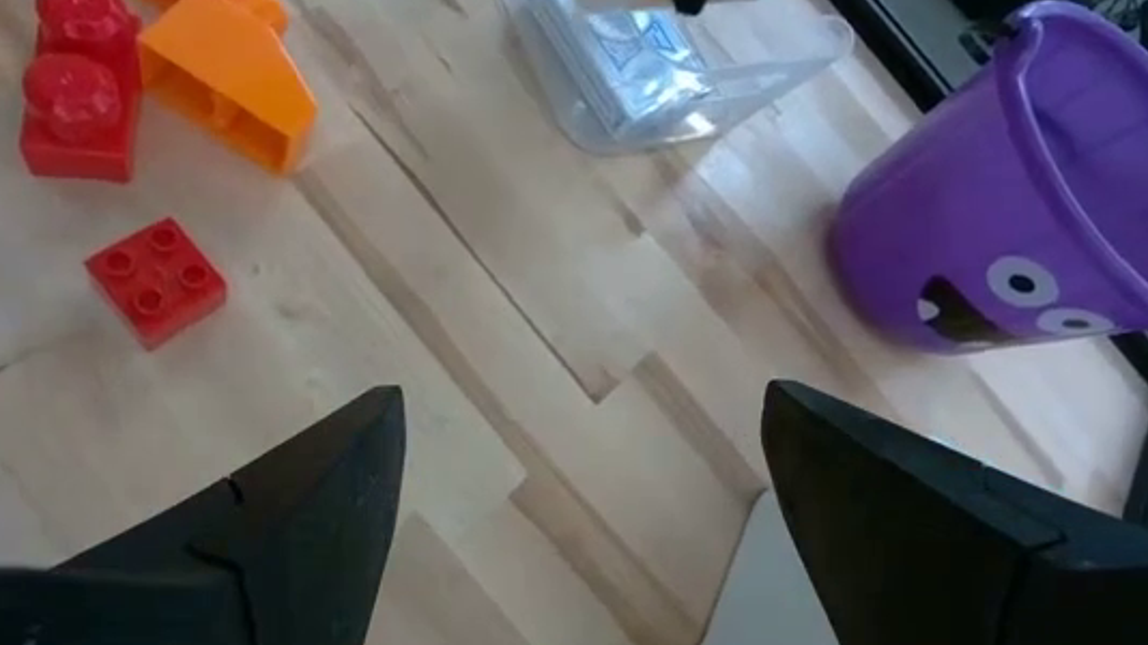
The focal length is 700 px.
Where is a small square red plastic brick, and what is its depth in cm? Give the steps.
Position in the image: (158, 278)
Edge pixels: (126, 238), (191, 323)
Size in the image = sqrt((191 - 126)**2 + (323 - 238)**2) = 107 px
Actual size ~ 3.5 cm
Depth = focal length * actual size / size in the image = 700 * 3.5 / 107 = 22.9 cm
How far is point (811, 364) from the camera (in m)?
0.36
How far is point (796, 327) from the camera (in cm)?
36.9
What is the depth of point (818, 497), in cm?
9.1
